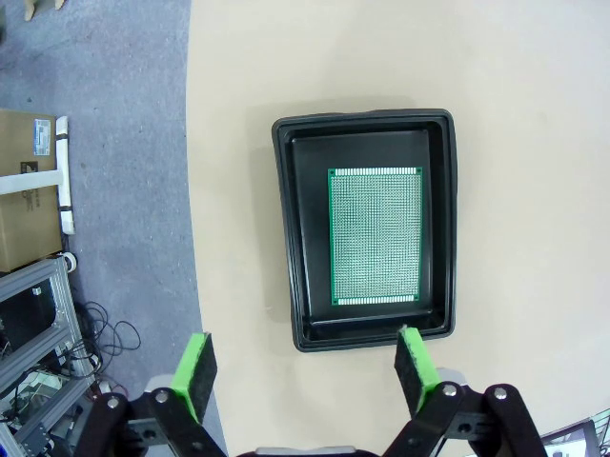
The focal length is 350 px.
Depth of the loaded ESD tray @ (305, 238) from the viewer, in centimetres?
28.6cm.
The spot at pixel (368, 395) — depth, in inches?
12.7in.
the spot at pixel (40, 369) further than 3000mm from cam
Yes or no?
No.
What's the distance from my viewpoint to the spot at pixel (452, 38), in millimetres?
247mm.
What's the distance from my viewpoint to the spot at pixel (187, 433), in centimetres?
7.7cm.
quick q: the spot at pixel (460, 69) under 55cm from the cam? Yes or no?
Yes.
